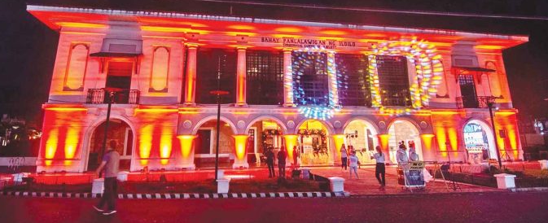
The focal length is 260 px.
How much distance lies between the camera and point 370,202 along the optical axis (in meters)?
7.14

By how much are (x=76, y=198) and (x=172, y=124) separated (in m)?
8.52

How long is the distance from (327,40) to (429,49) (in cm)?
821

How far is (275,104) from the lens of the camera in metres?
18.3

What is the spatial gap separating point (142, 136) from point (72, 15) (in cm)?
859

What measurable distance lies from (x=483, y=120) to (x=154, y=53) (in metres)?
24.2

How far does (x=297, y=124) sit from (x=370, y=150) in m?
6.75

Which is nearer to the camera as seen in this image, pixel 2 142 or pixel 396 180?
pixel 396 180

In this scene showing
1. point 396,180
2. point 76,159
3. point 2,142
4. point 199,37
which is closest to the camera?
point 396,180

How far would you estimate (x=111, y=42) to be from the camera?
16894mm

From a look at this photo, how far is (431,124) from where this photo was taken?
18790 mm

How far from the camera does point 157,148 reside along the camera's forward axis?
52.8ft

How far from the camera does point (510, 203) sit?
6.67m

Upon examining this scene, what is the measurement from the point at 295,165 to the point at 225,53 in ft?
30.9

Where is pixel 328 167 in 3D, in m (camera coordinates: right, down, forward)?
(3.75, 3.83, 17.55)

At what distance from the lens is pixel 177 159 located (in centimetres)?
1614

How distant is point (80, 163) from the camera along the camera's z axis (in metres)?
15.2

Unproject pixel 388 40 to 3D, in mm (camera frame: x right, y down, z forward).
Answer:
(8842, -5482, 19646)

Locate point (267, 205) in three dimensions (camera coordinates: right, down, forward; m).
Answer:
(-0.18, 2.54, 6.92)

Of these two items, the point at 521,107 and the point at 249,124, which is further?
the point at 521,107

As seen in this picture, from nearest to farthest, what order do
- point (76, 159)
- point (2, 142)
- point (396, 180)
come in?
point (396, 180) → point (76, 159) → point (2, 142)

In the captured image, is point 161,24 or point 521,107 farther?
point 521,107

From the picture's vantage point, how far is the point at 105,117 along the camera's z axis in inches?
632
